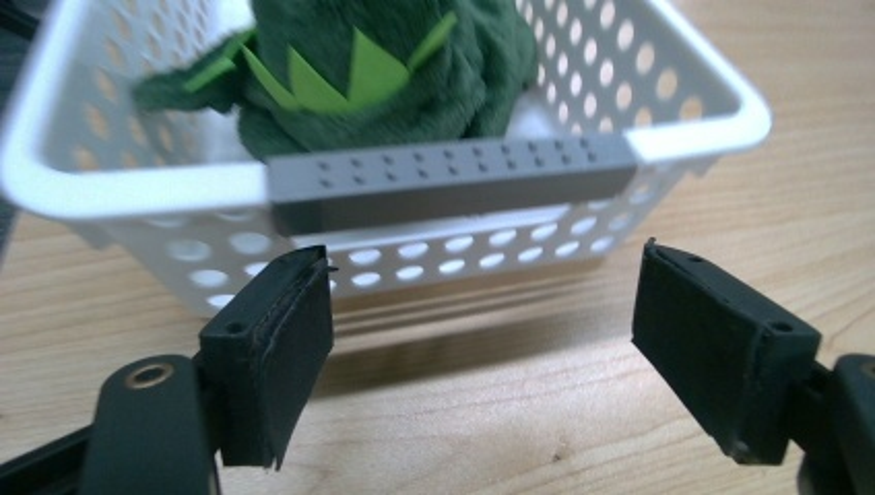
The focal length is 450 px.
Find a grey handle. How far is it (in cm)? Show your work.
Location: (455, 180)
Edge pixels: (271, 198), (637, 161)
Size in the image = sqrt((637 - 271)^2 + (198 - 161)^2) = 368 px
True size ≈ 8.3 cm
Distance = focal length * true size / size in the image = 450 * 8.3 / 368 = 10.1 cm
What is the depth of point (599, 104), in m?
0.170
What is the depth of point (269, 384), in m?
0.069
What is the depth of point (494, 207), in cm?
10.8
